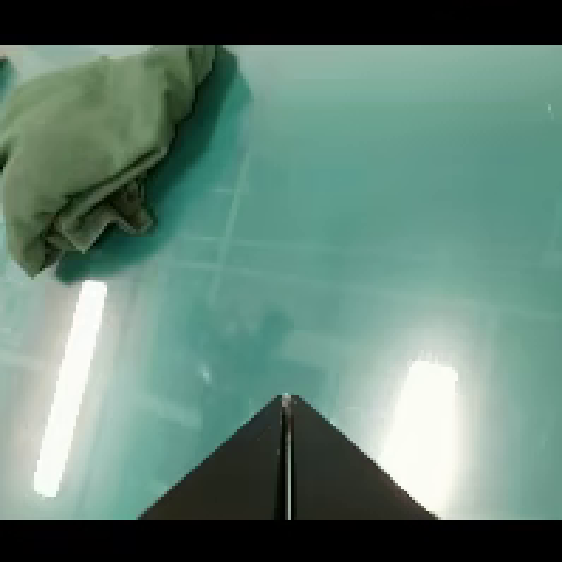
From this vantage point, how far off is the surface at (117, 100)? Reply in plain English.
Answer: 48.5 centimeters from the camera.
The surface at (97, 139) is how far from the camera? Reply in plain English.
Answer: Estimated at 47.7 centimeters.
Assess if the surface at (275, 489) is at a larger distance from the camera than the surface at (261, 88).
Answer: No.
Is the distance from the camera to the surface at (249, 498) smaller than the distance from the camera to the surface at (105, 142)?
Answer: Yes.
